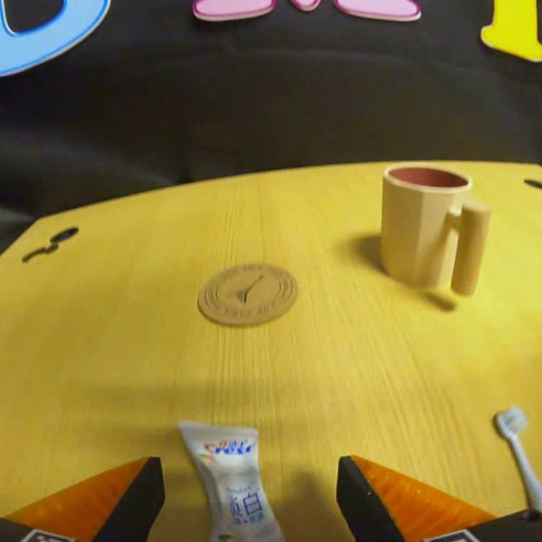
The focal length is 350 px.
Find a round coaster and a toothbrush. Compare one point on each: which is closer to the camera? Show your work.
Round coaster: pixel (250, 292), depth ≈ 33.2 cm
Toothbrush: pixel (510, 422), depth ≈ 16.8 cm
Comparison: 16.8 < 33.2
Answer: toothbrush
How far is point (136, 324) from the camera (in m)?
0.319
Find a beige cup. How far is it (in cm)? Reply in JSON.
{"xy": [432, 215], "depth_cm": 25.1}
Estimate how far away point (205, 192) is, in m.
0.606
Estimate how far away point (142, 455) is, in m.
0.204
